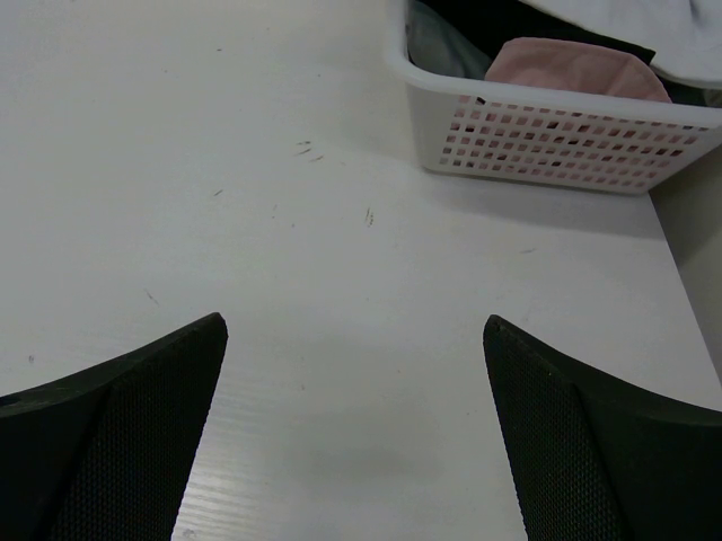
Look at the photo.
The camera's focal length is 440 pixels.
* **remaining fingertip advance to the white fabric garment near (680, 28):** 0.245 metres
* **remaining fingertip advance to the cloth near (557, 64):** 0.192 metres
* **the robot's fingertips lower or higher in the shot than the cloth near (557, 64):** lower
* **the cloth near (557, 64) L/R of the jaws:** right
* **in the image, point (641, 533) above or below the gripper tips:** below
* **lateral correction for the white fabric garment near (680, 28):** right
